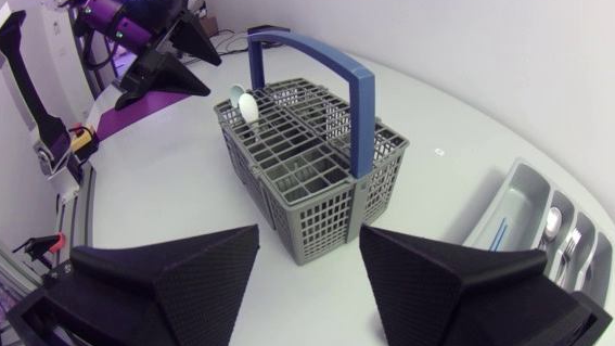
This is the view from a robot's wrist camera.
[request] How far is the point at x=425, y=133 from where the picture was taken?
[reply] I'd say 449 millimetres.
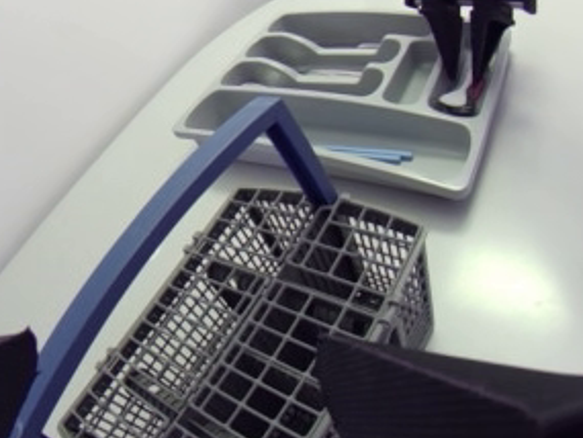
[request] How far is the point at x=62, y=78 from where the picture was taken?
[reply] I'd say 639 millimetres.
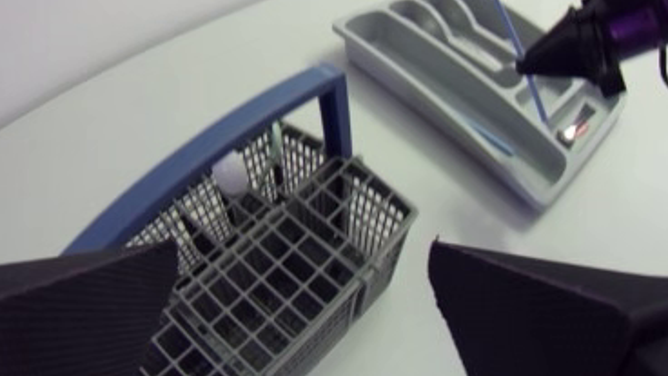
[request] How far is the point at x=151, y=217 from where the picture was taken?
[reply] I'd say 167 millimetres.
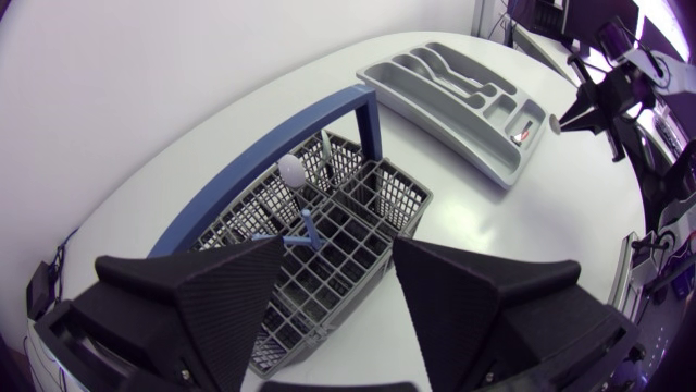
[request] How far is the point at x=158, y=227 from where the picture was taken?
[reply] I'd say 364 millimetres.
